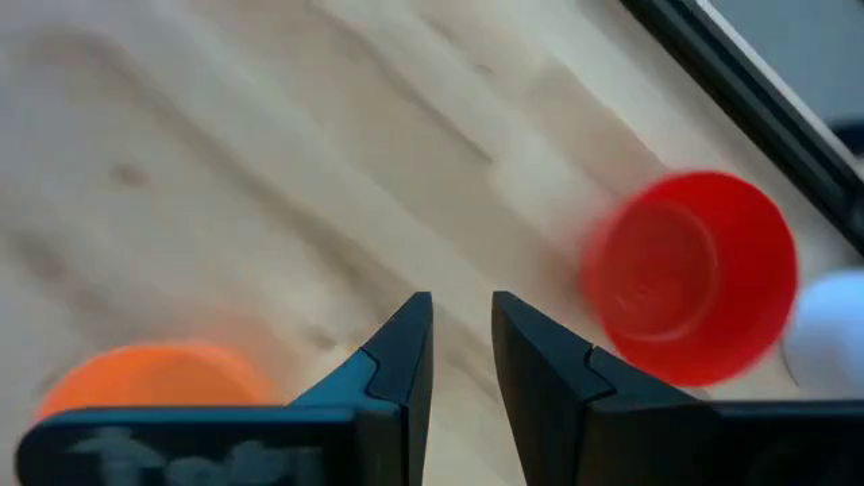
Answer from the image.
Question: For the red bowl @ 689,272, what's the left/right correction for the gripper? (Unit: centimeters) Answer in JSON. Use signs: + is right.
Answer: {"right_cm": 15.6}

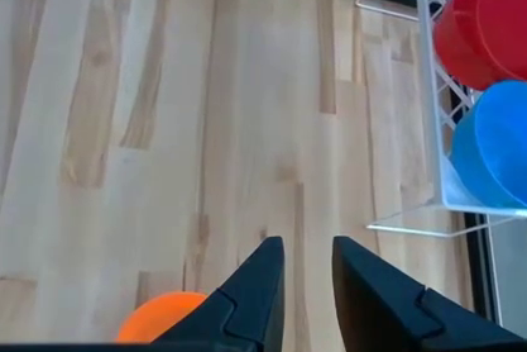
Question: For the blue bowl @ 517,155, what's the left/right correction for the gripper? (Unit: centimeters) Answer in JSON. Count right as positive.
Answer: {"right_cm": 22.1}

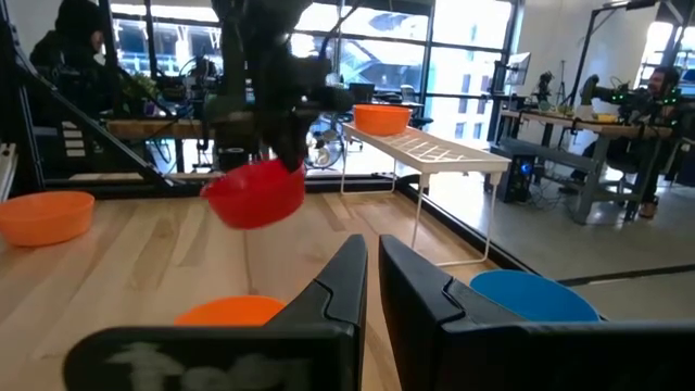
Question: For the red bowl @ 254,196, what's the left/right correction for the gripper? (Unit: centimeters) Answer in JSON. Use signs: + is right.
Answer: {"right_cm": -11.3}

